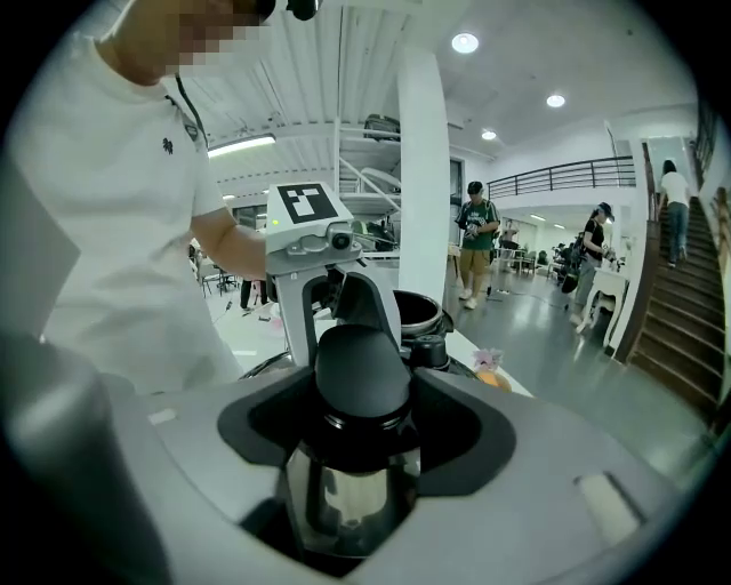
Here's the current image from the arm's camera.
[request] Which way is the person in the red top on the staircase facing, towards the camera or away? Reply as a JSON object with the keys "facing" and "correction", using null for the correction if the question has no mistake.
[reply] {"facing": "away", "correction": "The person on the staircase is wearing a white top, not a red one."}
[request] Please determine how far apart the point at x=336, y=182 and the pot seen at x=417, y=311 are. Roughly is fine.
[reply] Around 3 feet.
[request] Is the point at x=460, y=163 farther from the camera than the pot seen at x=417, y=311?
[reply] yes
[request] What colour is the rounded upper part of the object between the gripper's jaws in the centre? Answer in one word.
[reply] Black
[request] Depth reading at the point at x=498, y=330? Roughly is fine.
[reply] Approximately 5 feet.
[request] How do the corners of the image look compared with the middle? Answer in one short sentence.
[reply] The corners are black, while the middle shows a brightly lit room.
